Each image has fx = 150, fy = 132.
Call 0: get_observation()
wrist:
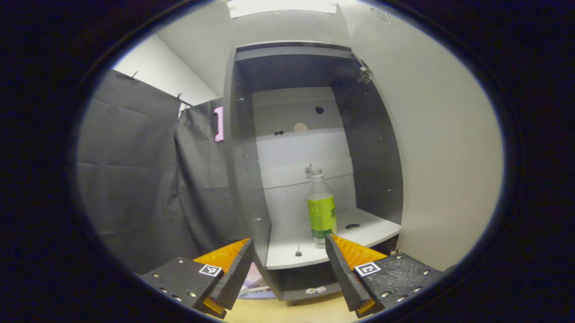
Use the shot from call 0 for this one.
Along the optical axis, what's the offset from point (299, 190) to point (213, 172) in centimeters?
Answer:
32.4
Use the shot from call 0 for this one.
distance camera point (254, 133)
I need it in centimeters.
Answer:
53.3
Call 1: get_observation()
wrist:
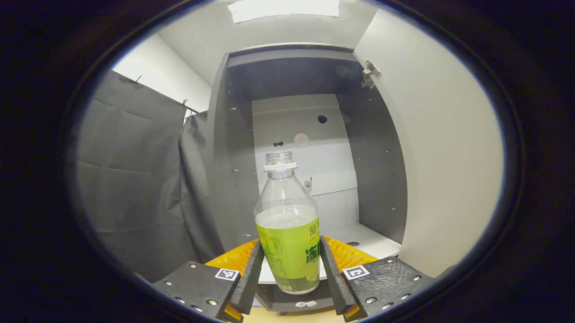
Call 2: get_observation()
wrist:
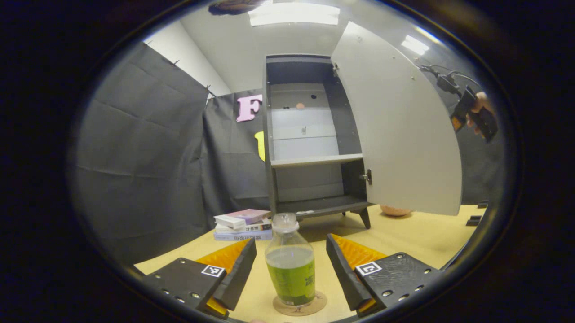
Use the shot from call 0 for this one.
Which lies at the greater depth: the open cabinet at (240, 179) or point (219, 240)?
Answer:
point (219, 240)
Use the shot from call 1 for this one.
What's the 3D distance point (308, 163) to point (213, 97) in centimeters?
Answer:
40.2
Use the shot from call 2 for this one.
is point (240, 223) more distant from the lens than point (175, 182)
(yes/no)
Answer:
no
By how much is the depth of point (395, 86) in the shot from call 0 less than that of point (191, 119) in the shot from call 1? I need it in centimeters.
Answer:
77.6
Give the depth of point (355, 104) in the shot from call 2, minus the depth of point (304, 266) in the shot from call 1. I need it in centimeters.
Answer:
42.0
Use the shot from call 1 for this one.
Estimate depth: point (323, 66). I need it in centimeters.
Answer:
35.3
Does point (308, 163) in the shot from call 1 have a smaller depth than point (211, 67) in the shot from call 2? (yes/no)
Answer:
yes
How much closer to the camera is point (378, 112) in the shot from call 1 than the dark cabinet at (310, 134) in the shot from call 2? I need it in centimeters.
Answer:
50.5
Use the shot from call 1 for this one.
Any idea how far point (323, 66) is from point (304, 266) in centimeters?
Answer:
53.8
